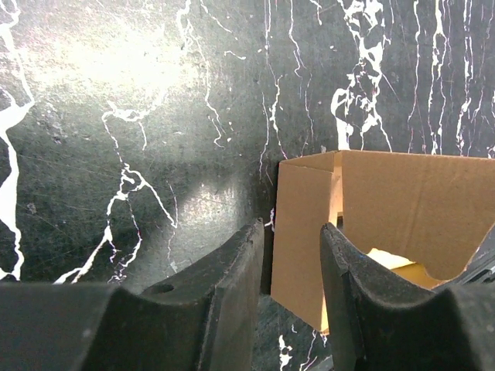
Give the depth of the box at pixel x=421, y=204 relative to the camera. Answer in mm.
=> 170 mm.
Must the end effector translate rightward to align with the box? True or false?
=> True.
